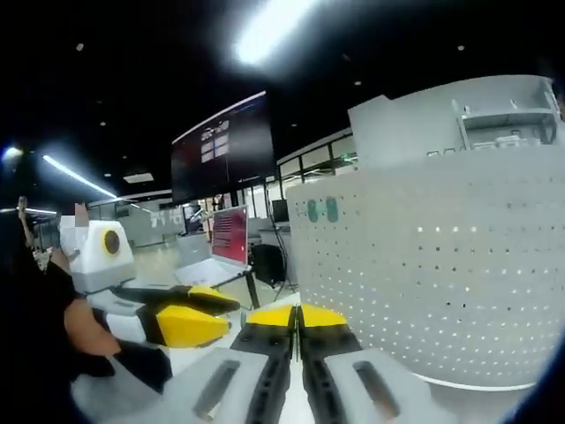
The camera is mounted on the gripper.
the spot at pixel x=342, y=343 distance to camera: 6.1 centimetres
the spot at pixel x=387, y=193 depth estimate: 23.6 centimetres
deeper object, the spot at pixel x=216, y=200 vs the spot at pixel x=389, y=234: The spot at pixel x=216, y=200
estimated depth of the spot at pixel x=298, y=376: 27.1 centimetres
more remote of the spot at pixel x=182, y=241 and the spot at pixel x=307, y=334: The spot at pixel x=182, y=241
